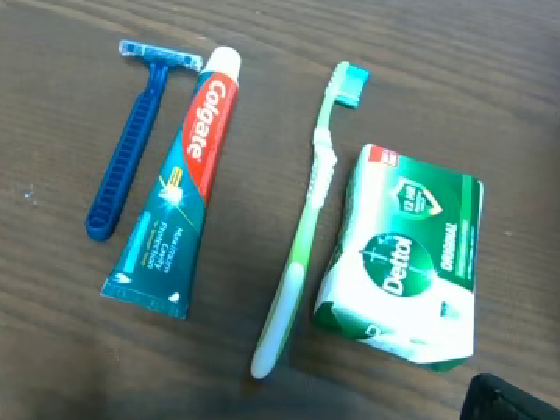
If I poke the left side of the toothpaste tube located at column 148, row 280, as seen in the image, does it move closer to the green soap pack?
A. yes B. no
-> A
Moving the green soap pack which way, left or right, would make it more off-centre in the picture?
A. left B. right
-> B
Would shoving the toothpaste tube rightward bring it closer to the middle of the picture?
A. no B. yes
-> B
